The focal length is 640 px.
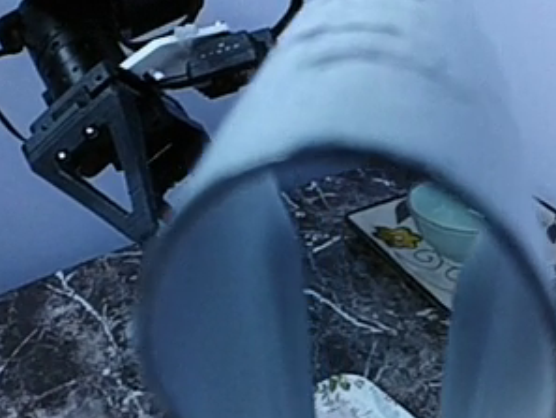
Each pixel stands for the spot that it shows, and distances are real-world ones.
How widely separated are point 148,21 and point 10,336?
1.103 ft

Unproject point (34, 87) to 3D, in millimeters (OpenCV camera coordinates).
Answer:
(-256, -131, 638)

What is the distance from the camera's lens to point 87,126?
338 millimetres

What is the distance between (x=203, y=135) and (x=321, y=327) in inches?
8.41

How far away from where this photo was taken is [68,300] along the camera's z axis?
623 mm

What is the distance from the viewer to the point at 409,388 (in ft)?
1.570

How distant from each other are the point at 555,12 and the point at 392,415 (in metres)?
0.480

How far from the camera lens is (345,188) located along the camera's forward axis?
778 millimetres

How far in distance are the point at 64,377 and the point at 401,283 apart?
32.2 cm

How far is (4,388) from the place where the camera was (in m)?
0.518

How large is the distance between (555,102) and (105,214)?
550mm

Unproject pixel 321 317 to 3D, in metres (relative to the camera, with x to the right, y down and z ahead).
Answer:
(0.038, 0.097, 0.568)

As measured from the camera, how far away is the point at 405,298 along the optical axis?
1.895ft

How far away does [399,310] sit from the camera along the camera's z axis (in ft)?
1.852

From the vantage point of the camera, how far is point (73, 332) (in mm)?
579

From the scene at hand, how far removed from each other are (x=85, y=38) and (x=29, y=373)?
11.93 inches

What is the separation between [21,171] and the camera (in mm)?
668

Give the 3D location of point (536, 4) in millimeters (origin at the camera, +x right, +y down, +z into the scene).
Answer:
(285, -240, 668)
